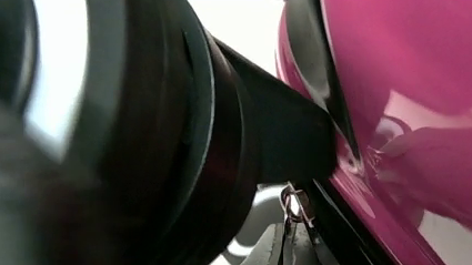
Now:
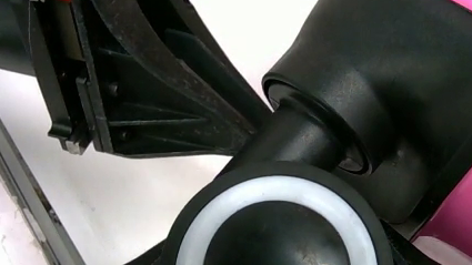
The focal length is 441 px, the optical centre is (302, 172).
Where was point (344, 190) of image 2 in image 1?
moved
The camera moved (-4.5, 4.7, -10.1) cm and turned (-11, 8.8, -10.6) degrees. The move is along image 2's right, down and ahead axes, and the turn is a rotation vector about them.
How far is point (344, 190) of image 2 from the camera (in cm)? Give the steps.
Same point in image 1: it moved, so can't triangulate
Depth by eye: about 9.9 cm
